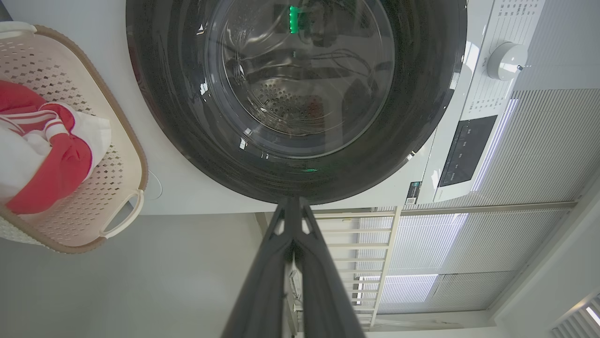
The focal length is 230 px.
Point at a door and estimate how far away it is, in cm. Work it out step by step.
Pixel: (422, 94)
Edges: (146, 102), (443, 102)
Size in pixels = 443 - 146 = 297 px
Real size: about 47.3 cm
Distance from the camera = focal length * real size / size in pixels = 230 * 47.3 / 297 = 36.6 cm
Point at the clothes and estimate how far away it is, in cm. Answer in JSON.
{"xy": [52, 173], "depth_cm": 27.9}
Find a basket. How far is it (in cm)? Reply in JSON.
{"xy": [127, 140], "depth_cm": 43.8}
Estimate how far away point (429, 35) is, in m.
0.307
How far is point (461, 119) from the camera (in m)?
0.416
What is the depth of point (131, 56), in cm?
33.0
